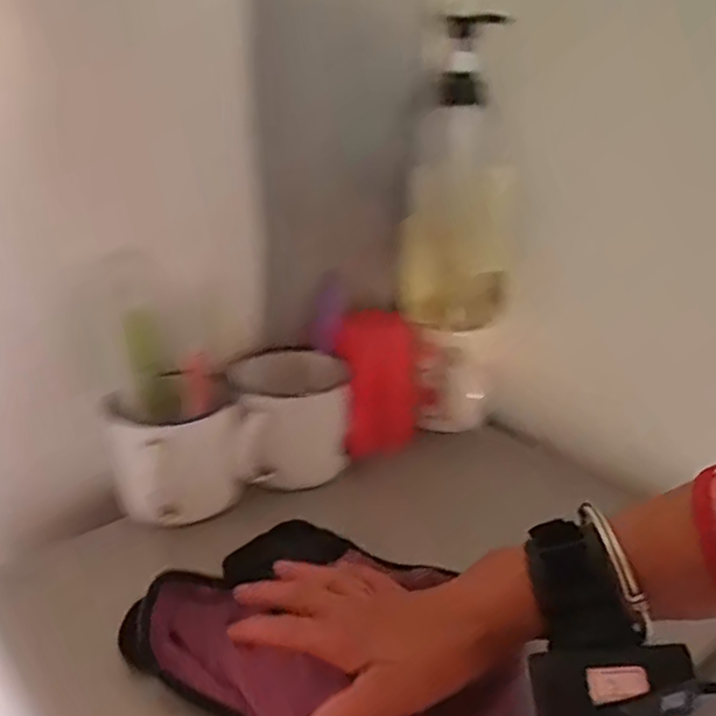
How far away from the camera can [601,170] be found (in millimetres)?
453

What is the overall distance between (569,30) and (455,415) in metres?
0.30

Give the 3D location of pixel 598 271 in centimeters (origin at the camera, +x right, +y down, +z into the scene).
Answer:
(15.6, -5.6, 48.1)

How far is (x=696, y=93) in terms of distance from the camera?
0.35 meters

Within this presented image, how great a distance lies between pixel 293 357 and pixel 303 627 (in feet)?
0.74

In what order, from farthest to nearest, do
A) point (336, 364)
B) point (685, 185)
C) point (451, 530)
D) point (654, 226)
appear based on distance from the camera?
point (451, 530) → point (336, 364) → point (654, 226) → point (685, 185)

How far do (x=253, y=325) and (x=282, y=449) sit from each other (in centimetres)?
10.8

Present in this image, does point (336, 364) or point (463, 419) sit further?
point (463, 419)

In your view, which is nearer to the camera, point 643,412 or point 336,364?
point 643,412

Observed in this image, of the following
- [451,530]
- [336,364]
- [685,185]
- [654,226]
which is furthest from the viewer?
[451,530]

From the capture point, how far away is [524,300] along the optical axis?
1.889 ft

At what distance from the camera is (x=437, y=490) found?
28.09 inches

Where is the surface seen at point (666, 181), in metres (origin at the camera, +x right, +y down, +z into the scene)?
(0.161, -0.092, 0.389)

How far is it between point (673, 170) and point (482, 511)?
1.289 ft

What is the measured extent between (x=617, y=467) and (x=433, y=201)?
0.26 meters

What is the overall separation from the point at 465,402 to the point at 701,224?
0.29 metres

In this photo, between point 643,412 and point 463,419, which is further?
point 463,419

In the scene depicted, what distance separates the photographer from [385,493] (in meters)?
0.75

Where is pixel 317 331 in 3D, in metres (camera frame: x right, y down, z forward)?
(-0.033, -0.021, 0.600)

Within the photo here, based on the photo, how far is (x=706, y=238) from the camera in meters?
0.36

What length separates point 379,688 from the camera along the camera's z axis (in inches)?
13.74

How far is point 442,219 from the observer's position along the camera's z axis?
0.62 m

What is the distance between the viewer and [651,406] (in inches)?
18.91
